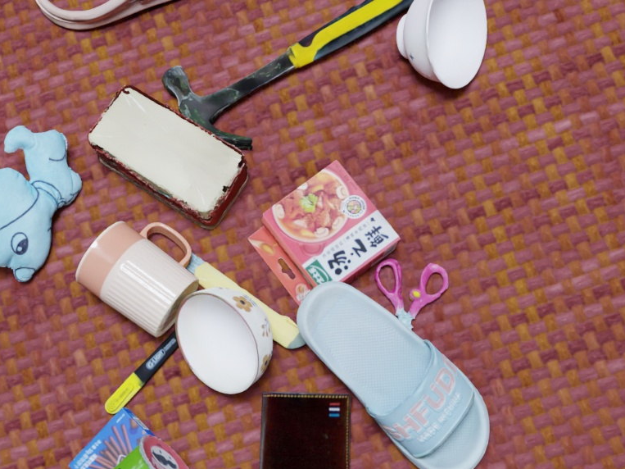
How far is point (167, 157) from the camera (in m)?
0.79
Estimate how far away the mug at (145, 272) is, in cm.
81.6
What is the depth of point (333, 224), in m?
0.80
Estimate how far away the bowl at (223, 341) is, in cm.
79.0
